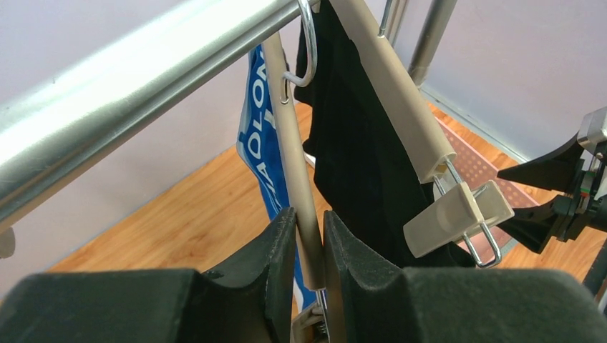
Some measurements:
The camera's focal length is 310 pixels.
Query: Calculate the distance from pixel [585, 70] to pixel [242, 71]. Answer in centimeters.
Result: about 67.6 centimeters
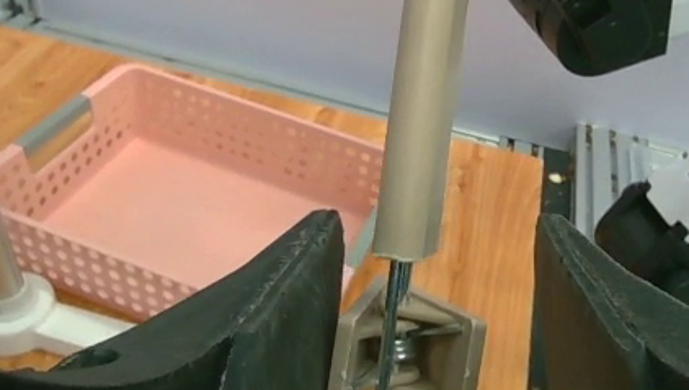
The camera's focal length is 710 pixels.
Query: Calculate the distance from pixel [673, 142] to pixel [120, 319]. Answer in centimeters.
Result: about 64.9 centimeters
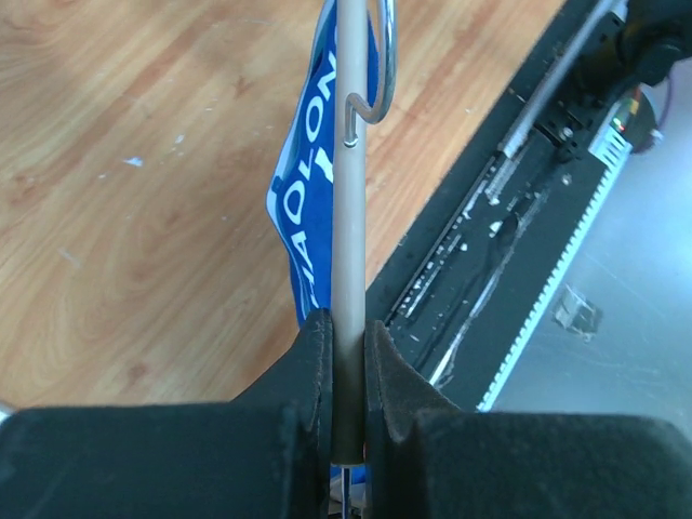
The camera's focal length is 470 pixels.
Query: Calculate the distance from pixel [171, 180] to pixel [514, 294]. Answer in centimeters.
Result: about 34.1 centimeters
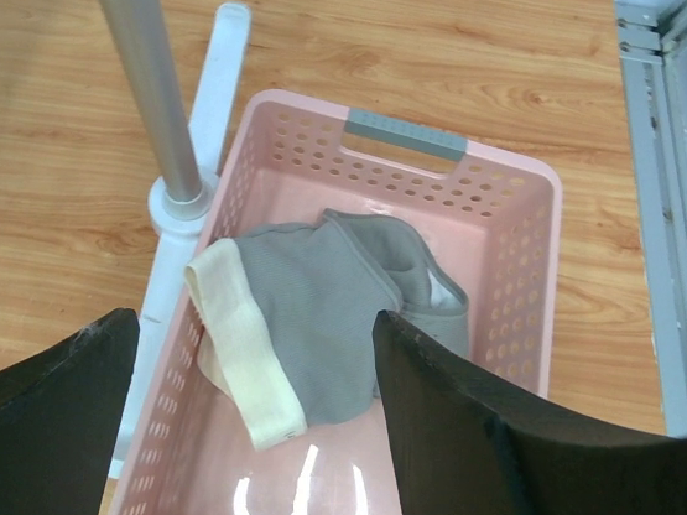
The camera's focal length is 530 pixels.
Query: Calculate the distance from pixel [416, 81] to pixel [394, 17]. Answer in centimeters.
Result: about 7.0 centimeters
